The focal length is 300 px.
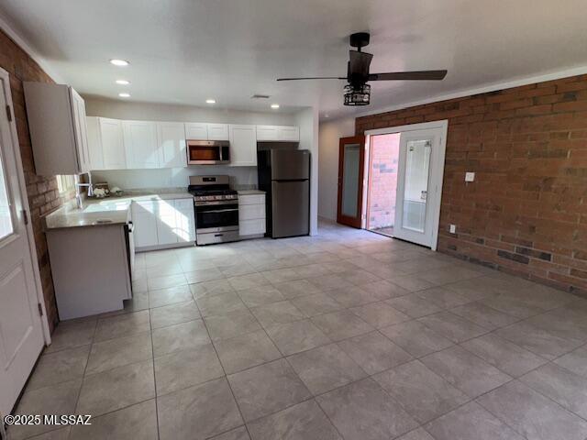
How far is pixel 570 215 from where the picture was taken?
324 cm

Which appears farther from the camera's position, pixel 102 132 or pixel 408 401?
pixel 102 132

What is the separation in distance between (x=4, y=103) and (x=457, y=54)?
11.7 ft

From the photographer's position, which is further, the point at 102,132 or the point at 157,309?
the point at 102,132

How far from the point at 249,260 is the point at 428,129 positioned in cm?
345

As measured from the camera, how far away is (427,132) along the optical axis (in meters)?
4.75

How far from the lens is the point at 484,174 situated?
13.1ft

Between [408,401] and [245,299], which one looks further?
[245,299]

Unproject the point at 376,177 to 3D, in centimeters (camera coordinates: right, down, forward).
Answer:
(169, -87, 612)

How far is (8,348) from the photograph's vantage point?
5.89 feet

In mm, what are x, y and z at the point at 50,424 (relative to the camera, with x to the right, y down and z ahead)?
(-1355, 1145, 1675)

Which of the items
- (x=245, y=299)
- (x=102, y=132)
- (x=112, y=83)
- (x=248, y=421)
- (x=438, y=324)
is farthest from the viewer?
(x=102, y=132)

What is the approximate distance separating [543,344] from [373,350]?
1.39 metres

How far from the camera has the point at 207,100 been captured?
474 cm

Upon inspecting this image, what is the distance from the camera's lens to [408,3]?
186 centimetres

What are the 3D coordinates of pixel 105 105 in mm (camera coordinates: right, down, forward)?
(-2985, -1817, 4773)

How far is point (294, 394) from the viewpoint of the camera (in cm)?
189

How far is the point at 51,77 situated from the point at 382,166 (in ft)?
17.6

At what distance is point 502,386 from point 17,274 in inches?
129

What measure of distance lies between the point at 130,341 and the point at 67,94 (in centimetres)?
214

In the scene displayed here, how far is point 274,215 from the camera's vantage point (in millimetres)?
5473

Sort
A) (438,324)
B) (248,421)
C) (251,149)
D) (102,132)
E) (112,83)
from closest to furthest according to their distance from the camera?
(248,421)
(438,324)
(112,83)
(102,132)
(251,149)

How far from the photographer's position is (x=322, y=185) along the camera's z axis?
7.50m
